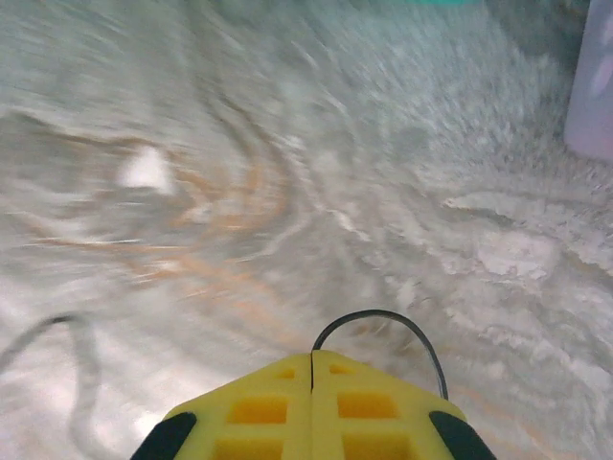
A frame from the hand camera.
Pixel 588,298 lies at roughly twelve centimetres from the camera.
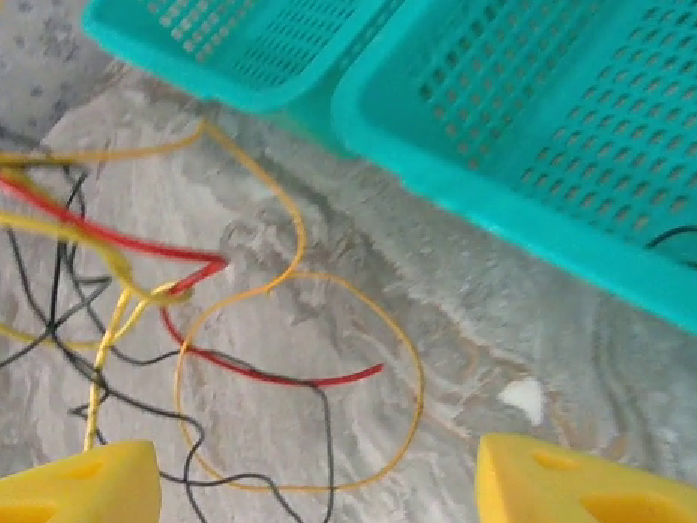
Pixel 670,0 lies at roughly thirty-four centimetres from the camera.
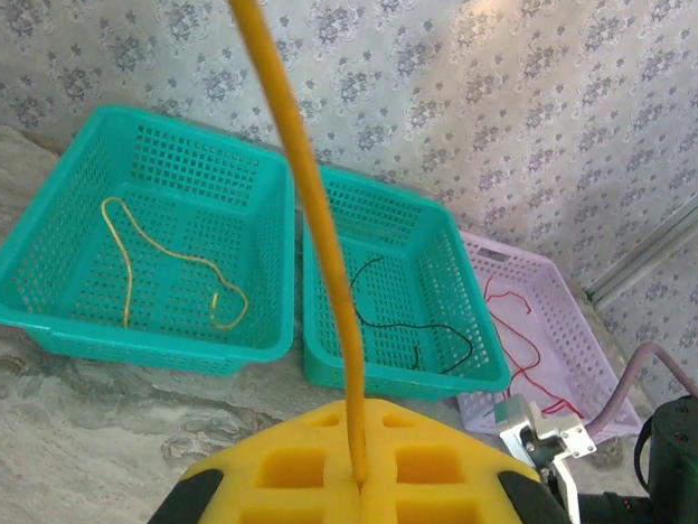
Pixel 569,75 lies at roughly sixty-three centimetres from the camera.
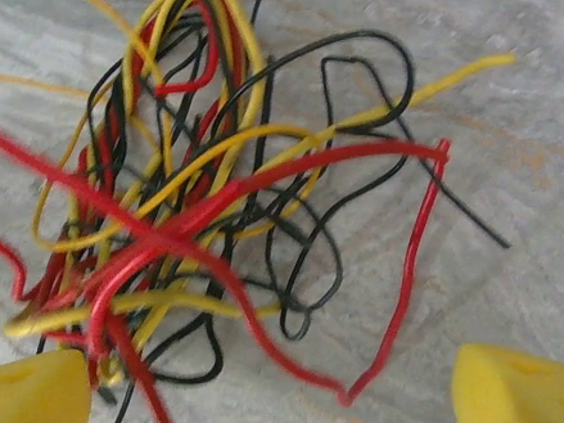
Pixel 258,241 lies at roughly seventeen centimetres from the camera.
